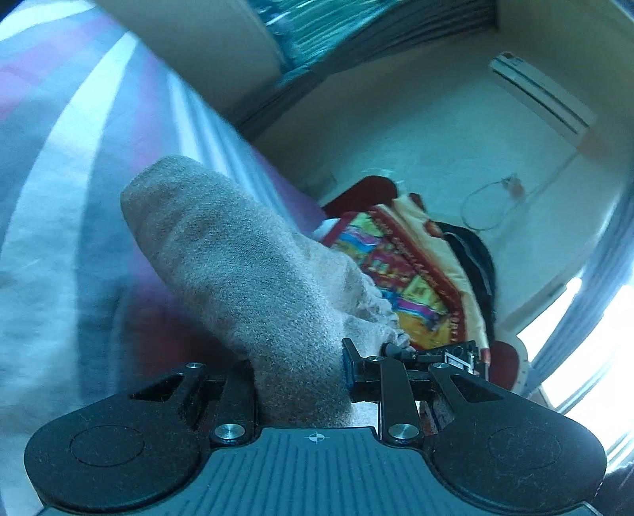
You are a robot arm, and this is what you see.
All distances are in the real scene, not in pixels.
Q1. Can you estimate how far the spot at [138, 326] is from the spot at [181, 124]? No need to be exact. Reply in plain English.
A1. Straight-line distance, the spot at [181, 124] to the spot at [138, 326]: 542 millimetres.

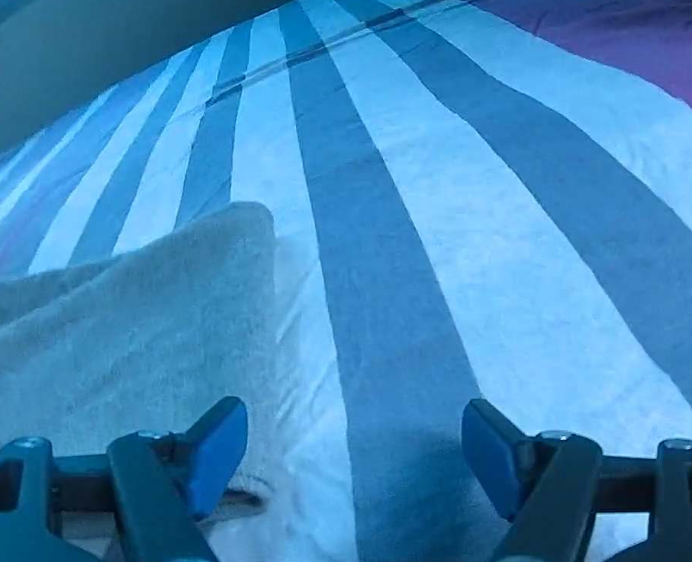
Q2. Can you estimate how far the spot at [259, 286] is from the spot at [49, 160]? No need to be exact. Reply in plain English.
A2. Straight-line distance, the spot at [49, 160] to the spot at [259, 286]: 741 millimetres.

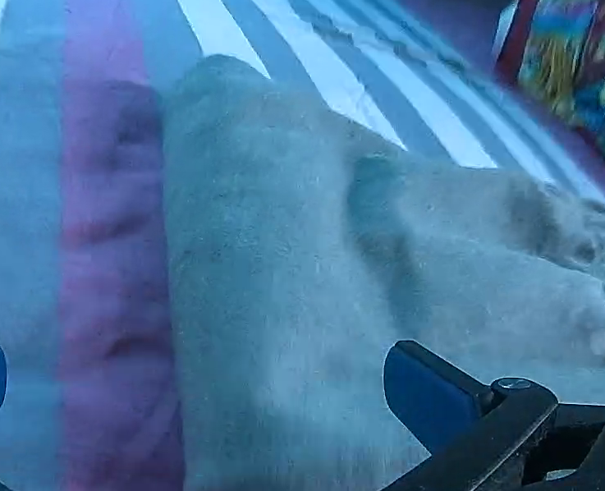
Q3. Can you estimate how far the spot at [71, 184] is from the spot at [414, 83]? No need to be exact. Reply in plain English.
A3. Straight-line distance, the spot at [414, 83] to the spot at [71, 184]: 452 millimetres.

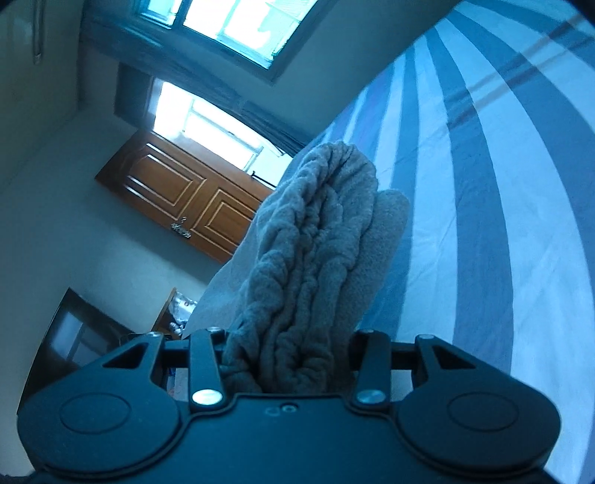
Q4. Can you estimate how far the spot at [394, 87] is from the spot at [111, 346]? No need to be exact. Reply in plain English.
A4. Straight-line distance, the spot at [111, 346] to the spot at [394, 87]: 2074 millimetres.

